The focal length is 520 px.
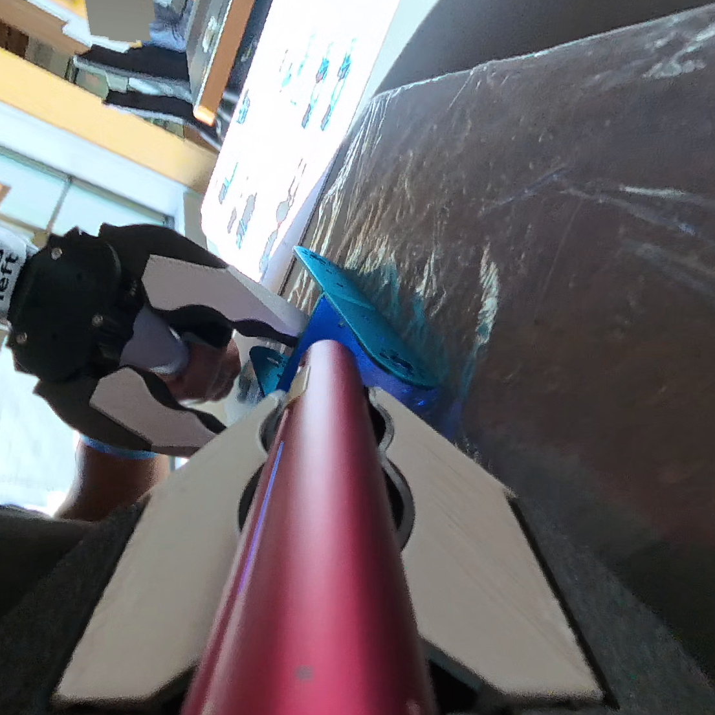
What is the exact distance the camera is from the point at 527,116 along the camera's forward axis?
0.567 feet

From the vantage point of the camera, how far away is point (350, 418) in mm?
104

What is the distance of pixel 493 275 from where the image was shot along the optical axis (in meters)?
0.16

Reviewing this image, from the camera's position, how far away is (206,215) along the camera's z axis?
572 mm

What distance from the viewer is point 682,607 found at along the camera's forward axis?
0.283 ft

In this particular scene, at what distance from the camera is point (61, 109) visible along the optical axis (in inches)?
163.72

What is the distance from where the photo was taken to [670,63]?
133 millimetres

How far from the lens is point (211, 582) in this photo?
2.83 inches

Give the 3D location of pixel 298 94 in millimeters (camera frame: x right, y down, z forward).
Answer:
(-44, -179, 404)

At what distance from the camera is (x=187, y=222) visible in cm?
429.1
